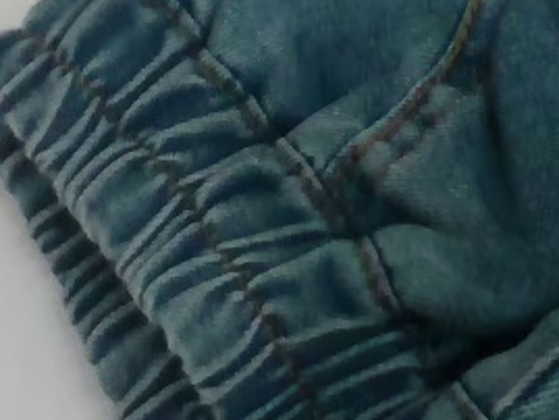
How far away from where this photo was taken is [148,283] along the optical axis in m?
0.240

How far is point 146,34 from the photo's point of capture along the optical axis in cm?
26.1

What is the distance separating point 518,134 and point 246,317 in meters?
0.066

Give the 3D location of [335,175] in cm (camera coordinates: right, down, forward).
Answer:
(1.1, -0.7, 25.0)

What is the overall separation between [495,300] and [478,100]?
42 millimetres

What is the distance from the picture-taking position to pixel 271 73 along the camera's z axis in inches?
10.16

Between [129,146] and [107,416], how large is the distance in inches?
2.12

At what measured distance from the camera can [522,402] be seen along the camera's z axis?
0.225 m

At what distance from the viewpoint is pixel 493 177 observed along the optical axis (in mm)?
248

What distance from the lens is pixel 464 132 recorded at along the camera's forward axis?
25.2 cm

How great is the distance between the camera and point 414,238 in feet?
0.799

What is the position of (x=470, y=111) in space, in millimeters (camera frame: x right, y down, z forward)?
(38, -20, 253)

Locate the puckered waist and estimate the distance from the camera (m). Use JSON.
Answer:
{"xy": [260, 387], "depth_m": 0.233}

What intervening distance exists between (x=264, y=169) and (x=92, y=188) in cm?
3.4

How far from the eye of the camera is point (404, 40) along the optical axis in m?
0.259
